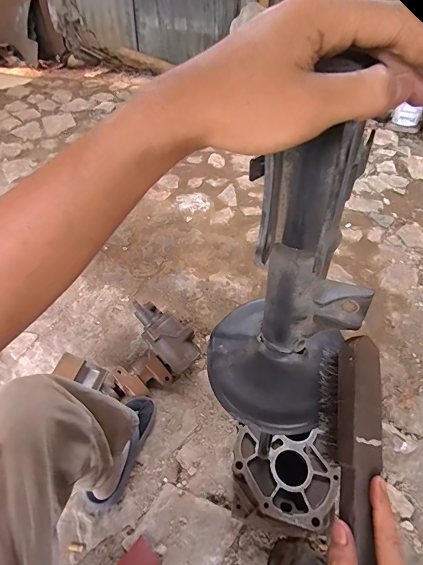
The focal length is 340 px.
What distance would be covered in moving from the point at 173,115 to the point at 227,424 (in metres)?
0.857

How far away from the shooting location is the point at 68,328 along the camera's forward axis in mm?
1086

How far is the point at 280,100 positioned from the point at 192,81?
0.138 feet

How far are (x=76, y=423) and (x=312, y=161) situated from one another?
1.412ft

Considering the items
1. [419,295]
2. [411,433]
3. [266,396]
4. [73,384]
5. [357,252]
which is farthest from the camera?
[357,252]

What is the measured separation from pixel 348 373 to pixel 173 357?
670 mm

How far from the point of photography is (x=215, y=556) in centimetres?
70.8

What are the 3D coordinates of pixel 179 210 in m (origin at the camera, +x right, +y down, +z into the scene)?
(-0.145, -0.325, 1.527)

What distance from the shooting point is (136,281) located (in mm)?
1239

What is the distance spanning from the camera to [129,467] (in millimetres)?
787

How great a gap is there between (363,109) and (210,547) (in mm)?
846

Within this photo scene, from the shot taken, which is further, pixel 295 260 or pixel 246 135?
pixel 295 260

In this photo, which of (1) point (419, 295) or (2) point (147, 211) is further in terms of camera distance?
(2) point (147, 211)

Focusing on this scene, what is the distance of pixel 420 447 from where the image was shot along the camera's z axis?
2.809ft

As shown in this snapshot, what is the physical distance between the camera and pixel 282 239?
0.897ft

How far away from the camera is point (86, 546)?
2.333 feet

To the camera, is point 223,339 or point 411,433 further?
point 411,433

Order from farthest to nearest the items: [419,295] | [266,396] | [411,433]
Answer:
[419,295] > [411,433] > [266,396]

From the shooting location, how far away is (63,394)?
0.458 meters

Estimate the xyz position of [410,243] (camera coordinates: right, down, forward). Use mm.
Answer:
(815, -160, 1389)

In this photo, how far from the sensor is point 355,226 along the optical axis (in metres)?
1.443

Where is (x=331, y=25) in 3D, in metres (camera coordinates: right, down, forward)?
(0.054, -0.116, 0.153)

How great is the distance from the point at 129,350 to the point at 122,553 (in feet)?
1.634
